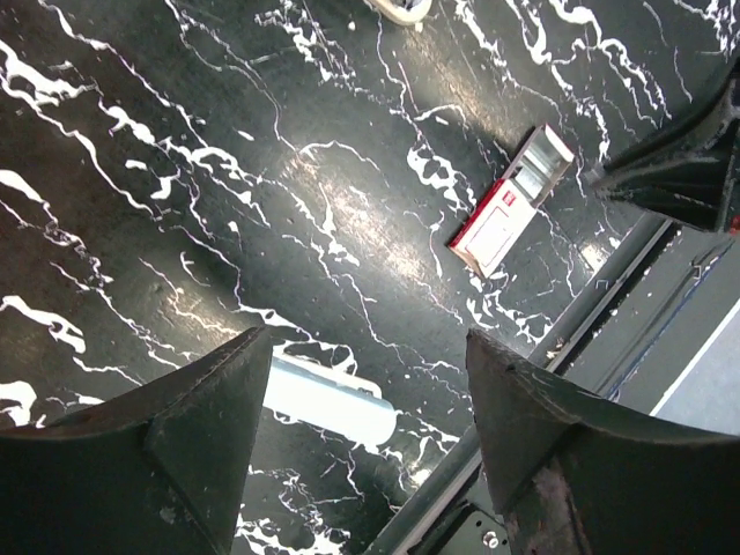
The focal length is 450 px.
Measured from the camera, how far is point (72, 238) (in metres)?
0.271

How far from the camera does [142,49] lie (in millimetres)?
264

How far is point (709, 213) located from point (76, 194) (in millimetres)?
383

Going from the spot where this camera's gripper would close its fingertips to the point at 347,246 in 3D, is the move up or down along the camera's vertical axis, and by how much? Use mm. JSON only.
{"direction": "up", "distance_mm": 44}

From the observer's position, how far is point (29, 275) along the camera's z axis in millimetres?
267

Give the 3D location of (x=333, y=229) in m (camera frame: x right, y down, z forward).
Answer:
(-0.027, -0.037, 0.321)

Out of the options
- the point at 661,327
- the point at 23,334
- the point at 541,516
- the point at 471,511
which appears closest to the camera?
the point at 541,516

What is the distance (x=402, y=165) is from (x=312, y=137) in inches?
2.69

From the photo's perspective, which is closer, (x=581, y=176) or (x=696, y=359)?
(x=581, y=176)

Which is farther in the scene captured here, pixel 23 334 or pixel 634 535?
pixel 23 334

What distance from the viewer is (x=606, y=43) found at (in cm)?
36.3

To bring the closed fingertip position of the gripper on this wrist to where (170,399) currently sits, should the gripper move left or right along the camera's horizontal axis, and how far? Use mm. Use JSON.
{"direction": "left", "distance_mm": 37}

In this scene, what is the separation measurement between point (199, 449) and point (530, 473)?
0.067 metres

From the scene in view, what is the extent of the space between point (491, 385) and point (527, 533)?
37mm

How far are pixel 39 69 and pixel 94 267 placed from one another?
0.115 metres

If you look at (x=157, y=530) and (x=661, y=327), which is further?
(x=661, y=327)

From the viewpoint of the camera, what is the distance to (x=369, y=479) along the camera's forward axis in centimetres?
36.9

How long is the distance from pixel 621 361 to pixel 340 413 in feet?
0.967

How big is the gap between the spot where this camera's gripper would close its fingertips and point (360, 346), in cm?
19.7

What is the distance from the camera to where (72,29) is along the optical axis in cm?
25.2

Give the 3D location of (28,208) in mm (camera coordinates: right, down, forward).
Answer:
(-201, -43, 261)

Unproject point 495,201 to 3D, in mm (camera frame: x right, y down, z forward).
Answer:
(95, -61, 345)

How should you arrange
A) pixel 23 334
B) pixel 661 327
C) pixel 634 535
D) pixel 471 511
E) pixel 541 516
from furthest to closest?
pixel 661 327, pixel 471 511, pixel 23 334, pixel 541 516, pixel 634 535

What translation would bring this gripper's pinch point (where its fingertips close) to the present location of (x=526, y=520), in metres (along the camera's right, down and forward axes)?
(0.034, 0.031, -0.056)

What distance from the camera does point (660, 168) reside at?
0.262m

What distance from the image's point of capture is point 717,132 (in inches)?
8.59

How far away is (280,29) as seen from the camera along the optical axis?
28.6 centimetres
